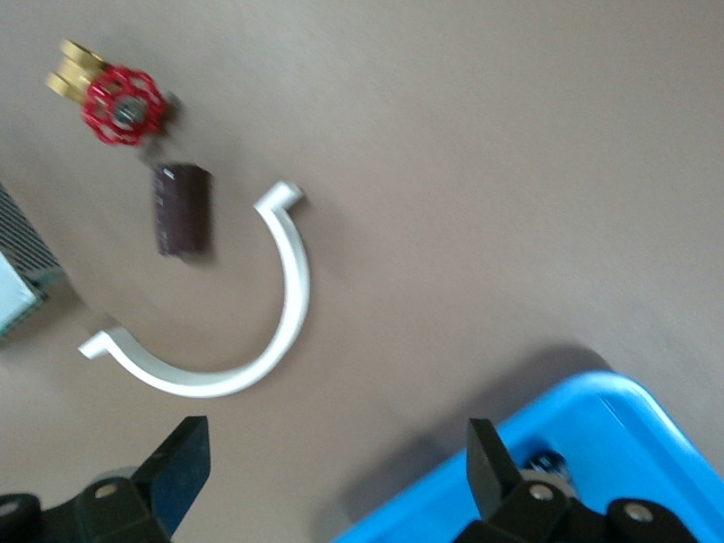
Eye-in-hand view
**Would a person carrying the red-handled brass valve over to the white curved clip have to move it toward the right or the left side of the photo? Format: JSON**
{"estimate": "right"}

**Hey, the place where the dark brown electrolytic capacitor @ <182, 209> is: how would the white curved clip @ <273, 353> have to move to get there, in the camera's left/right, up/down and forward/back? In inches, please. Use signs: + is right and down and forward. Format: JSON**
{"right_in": -2.3, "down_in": -3.8, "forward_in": -0.2}

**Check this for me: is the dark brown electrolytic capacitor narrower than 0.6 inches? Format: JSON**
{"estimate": false}

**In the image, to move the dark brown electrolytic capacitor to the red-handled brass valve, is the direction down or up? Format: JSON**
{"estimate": "up"}

